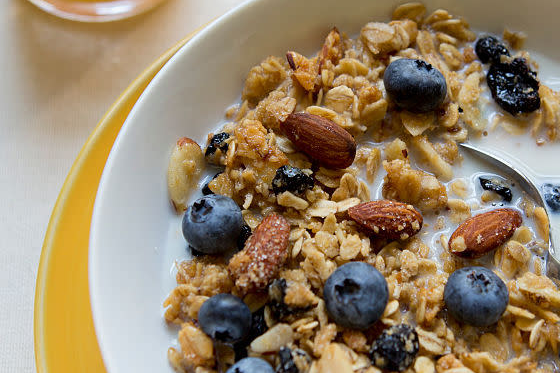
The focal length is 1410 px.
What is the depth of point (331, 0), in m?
0.418
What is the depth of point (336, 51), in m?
0.415
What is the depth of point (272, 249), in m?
0.372
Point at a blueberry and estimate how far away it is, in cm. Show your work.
Position in the image: (355, 295)
Endpoints: (346, 328), (365, 262)
Size in pixels = √((365 − 346)² + (328 − 262)²) = 69 px
Physical size ≈ 1.8 cm
Depth = focal length × physical size ÷ size in pixels = 1410 × 1.8 ÷ 69 = 36.8 cm
